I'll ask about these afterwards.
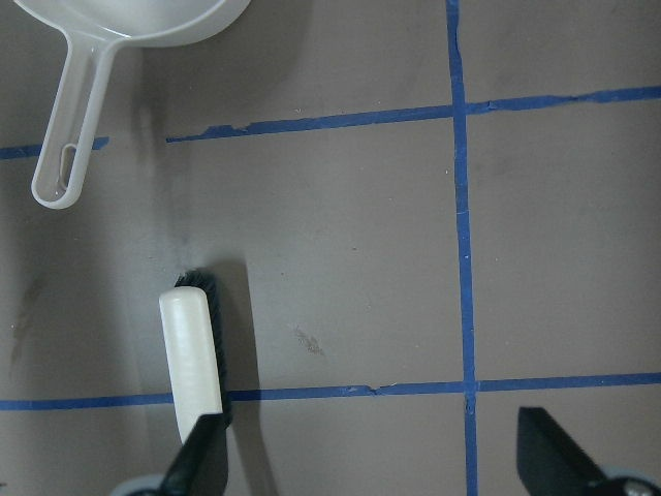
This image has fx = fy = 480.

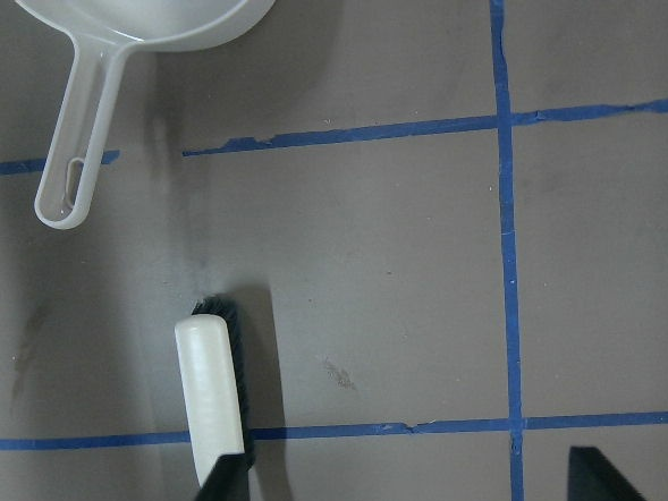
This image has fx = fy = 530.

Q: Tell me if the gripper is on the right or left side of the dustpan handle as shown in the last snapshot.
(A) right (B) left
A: A
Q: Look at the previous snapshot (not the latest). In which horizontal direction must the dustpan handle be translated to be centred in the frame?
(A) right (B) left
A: A
